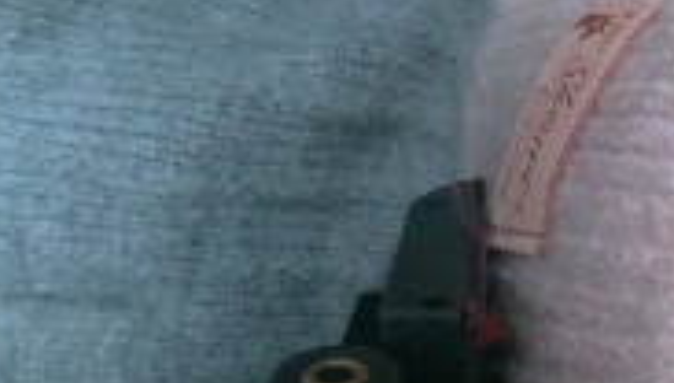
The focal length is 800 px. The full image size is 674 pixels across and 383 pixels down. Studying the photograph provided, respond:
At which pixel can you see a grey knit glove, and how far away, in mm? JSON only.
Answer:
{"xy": [49, 152], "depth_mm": 178}

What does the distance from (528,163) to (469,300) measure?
21mm

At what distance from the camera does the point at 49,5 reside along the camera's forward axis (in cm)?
14.8

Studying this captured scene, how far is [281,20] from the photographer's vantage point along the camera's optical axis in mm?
174

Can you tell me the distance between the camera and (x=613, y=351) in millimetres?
77

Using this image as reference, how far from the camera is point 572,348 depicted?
81mm

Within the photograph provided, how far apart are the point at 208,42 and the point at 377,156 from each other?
42 mm

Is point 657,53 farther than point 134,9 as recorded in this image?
No

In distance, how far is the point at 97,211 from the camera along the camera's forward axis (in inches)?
6.93

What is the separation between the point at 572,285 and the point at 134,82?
0.116 meters

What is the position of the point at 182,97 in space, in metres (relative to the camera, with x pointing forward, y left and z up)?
(0.170, 0.030, 0.019)

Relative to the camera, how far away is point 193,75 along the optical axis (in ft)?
0.564

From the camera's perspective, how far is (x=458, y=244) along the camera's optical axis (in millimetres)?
89

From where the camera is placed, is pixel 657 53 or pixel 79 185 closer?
pixel 657 53

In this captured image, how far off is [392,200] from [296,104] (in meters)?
0.027

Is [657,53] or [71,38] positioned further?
[71,38]

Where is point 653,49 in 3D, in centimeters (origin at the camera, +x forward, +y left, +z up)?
(8.5, -3.5, 1.6)

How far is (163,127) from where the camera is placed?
0.171 meters
